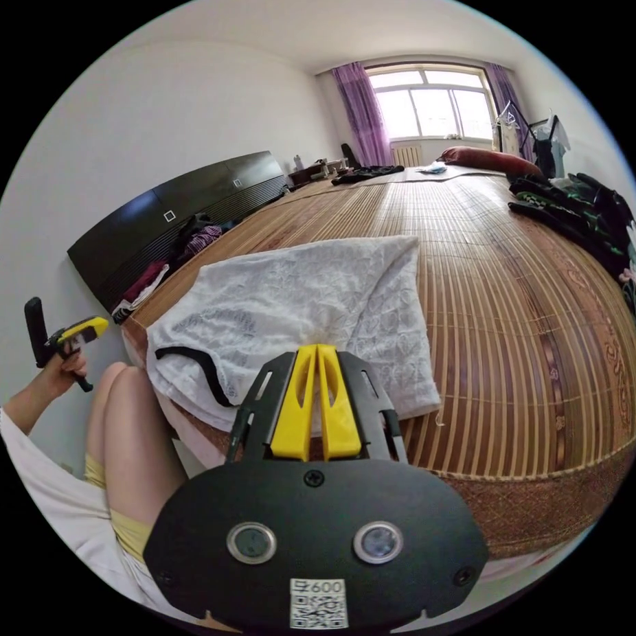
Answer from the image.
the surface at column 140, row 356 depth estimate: 509 mm.
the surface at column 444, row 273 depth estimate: 340 mm.
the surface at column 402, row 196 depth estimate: 813 mm.
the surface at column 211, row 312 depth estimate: 468 mm.
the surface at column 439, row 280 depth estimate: 330 mm.
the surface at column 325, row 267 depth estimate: 439 mm.
